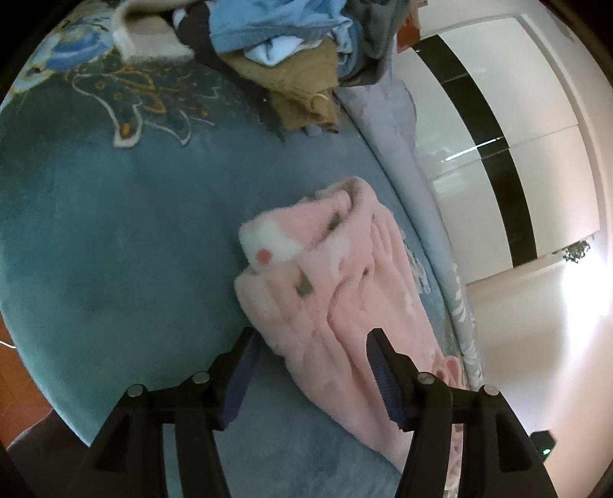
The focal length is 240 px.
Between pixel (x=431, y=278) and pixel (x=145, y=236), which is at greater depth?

Pixel (x=431, y=278).

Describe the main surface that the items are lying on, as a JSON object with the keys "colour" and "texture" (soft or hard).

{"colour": "blue", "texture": "soft"}

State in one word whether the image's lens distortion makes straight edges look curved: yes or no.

Yes

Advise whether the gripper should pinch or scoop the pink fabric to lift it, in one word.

Pinch

